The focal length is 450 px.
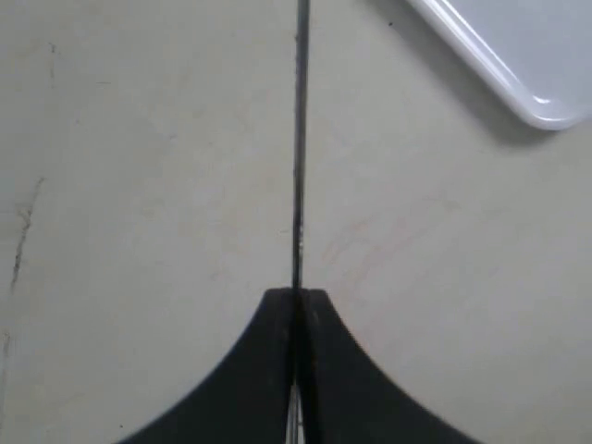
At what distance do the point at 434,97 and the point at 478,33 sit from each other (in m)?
0.042

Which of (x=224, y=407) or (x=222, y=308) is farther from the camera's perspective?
(x=222, y=308)

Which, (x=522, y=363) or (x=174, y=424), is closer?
(x=174, y=424)

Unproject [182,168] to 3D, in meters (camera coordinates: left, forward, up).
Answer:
(0.063, 0.257, 0.018)

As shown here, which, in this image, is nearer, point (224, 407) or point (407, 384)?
point (224, 407)

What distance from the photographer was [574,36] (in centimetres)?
26.5

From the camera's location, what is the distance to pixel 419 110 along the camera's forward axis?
10.41 inches

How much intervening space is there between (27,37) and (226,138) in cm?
11.5

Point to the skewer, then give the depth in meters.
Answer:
(298, 140), 0.261 meters

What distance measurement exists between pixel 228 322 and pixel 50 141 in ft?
0.464

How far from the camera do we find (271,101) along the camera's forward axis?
0.843ft

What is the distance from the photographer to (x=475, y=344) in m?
0.285

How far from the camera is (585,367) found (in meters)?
0.293

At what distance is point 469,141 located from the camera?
269mm

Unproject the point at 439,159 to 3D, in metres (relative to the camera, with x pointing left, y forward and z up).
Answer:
(-0.086, 0.269, 0.025)

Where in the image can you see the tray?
[536,103]

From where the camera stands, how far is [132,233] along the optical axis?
0.259m

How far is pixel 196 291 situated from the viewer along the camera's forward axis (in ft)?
0.873

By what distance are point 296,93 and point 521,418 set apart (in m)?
0.249
